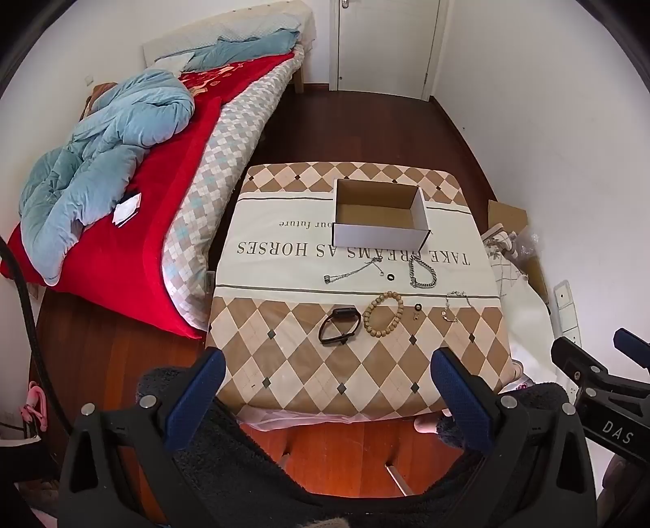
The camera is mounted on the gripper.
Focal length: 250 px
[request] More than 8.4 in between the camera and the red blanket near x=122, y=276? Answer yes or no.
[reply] yes
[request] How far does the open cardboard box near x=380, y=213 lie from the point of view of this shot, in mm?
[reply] approximately 527 mm
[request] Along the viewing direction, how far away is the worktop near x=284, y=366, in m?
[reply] approximately 0.38 m
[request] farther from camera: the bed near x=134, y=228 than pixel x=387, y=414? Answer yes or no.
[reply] yes
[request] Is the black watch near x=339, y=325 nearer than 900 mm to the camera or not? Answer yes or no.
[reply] yes
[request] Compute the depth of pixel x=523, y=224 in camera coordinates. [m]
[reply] approximately 0.81 m
